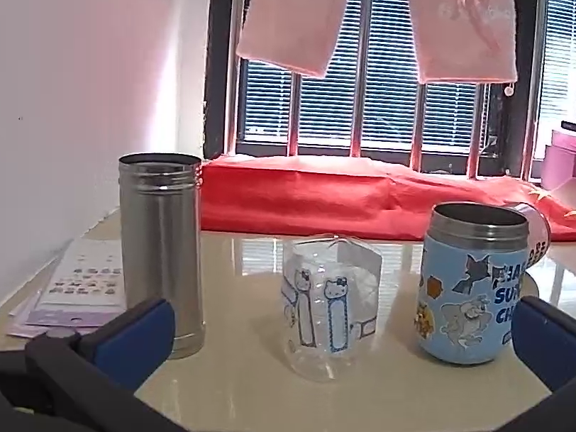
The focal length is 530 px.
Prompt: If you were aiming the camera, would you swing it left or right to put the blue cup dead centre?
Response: right

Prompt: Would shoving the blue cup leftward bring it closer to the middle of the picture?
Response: yes

